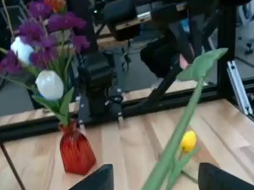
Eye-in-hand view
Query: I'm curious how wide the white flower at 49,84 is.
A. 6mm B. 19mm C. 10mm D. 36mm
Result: D
